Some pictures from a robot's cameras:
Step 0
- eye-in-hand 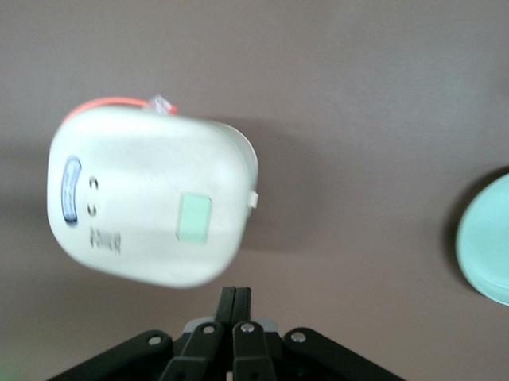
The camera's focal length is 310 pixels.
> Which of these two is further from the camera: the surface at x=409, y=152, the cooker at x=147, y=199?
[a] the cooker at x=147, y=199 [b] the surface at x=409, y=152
b
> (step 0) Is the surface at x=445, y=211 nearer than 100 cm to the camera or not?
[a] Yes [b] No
a
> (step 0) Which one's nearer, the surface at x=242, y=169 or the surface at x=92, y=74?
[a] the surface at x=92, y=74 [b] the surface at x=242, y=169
b
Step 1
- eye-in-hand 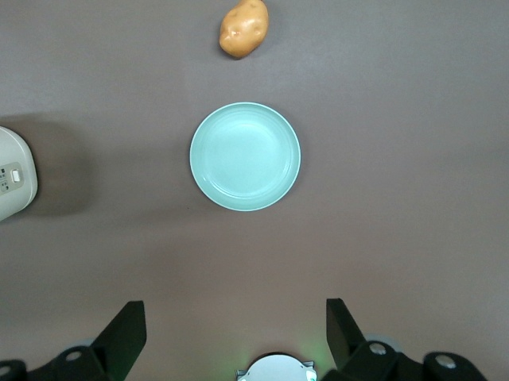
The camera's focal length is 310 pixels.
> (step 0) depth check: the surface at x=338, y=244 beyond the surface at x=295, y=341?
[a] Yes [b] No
a
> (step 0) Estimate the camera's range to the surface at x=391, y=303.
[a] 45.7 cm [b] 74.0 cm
a
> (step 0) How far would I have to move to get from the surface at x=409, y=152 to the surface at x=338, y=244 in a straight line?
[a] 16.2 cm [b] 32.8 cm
a
